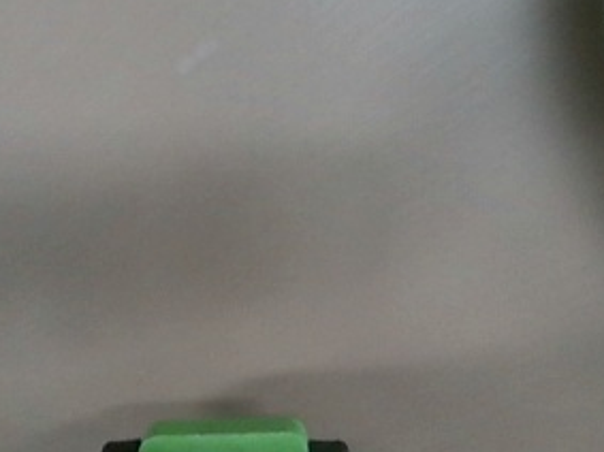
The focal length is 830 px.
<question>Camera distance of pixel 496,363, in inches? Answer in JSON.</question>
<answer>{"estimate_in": 7}</answer>
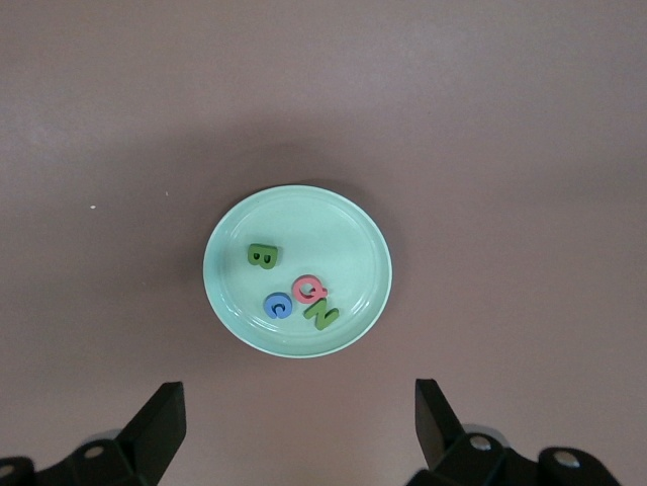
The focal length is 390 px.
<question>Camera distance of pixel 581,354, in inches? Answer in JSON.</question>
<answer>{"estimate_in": 19}</answer>
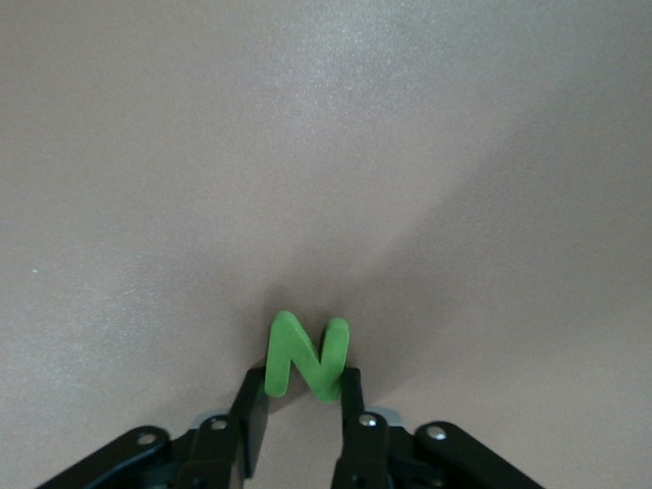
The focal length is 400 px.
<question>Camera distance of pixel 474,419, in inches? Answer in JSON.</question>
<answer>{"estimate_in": 6}</answer>
